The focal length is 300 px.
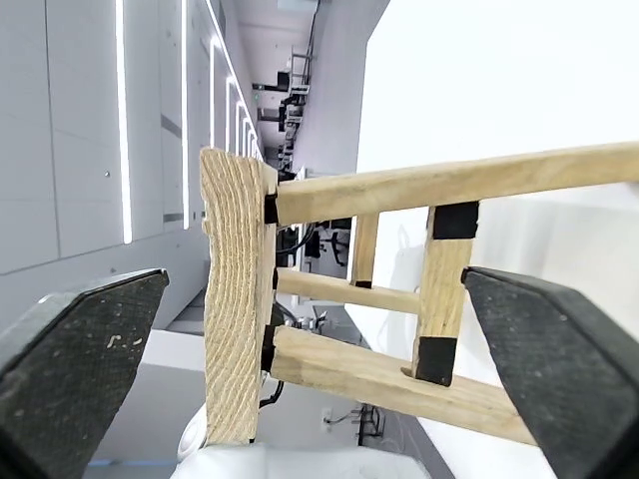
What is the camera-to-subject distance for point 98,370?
0.217 ft

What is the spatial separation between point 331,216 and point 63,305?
0.097 metres

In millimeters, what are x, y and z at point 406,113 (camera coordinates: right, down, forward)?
(153, -247, 518)

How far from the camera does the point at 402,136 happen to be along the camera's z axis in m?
0.536

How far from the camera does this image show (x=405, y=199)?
0.136m

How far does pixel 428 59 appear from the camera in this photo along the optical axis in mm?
443

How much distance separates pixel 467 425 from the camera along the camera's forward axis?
6.58 inches

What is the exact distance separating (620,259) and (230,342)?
23.6 centimetres

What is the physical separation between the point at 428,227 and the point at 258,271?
0.303 feet

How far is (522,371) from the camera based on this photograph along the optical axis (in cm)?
6.8

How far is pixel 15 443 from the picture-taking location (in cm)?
4.4

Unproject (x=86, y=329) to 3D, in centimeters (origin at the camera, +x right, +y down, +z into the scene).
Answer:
(-4.8, 1.5, 6.3)

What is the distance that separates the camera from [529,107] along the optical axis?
260mm

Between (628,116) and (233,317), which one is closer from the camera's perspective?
(233,317)

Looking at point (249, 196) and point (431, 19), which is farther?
point (431, 19)

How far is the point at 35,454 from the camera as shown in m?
0.047

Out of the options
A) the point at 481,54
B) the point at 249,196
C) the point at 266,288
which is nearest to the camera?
the point at 249,196

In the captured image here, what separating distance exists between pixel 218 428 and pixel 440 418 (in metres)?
0.118

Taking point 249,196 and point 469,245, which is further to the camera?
point 469,245

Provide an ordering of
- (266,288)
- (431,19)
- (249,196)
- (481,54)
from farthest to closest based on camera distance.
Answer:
(431,19)
(481,54)
(266,288)
(249,196)

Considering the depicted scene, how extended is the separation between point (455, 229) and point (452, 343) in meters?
0.068

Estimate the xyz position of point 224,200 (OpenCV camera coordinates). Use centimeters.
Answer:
(-3.8, -2.4, 12.5)

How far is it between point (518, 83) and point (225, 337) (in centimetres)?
32.6
